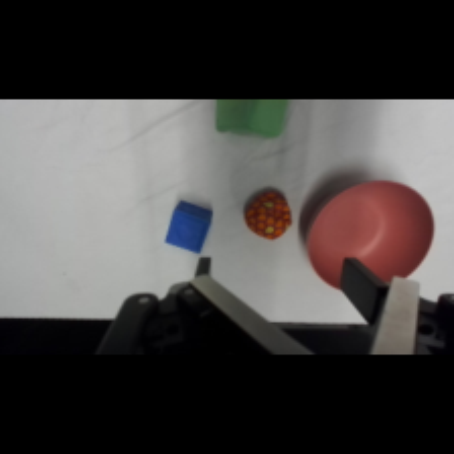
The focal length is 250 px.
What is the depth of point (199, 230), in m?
0.364
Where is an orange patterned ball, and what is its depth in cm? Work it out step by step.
Position in the image: (268, 215)
Edge pixels: (253, 200), (285, 231)
Size in the image = √((285 - 253)² + (231 - 200)²) = 45 px
Actual size ≈ 6.6 cm
Depth = focal length · actual size / size in the image = 250 · 6.6 / 45 = 36.7 cm
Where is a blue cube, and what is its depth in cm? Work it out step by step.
Position in the image: (189, 225)
Edge pixels: (171, 221), (206, 232)
Size in the image = √((206 - 171)² + (232 - 221)²) = 37 px
Actual size ≈ 5.4 cm
Depth = focal length · actual size / size in the image = 250 · 5.4 / 37 = 36.5 cm
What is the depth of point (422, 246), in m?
0.361
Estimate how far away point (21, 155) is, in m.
0.382
